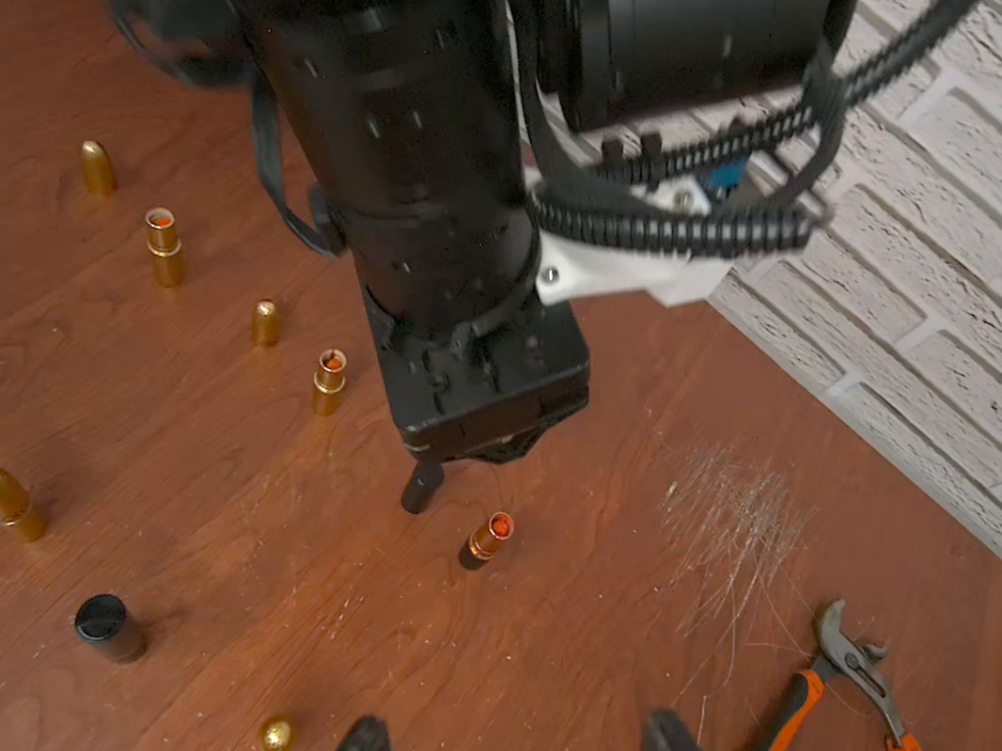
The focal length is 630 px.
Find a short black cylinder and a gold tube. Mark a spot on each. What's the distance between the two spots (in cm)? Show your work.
Short black cylinder: pixel (106, 627), depth: about 28.2 cm
Gold tube: pixel (163, 227), depth: about 40.2 cm
Difference in the image plane: about 20.0 cm
Depth difference = 40.2 - 28.2 = 12.0 cm
Straight-line distance = sqrt(difference in the image plane^2 + depth difference^2) = sqrt(20.0^2 + 12.0^2) = 23.3 cm
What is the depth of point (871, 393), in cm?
64.1
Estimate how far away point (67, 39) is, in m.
0.495
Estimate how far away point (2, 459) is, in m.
0.360
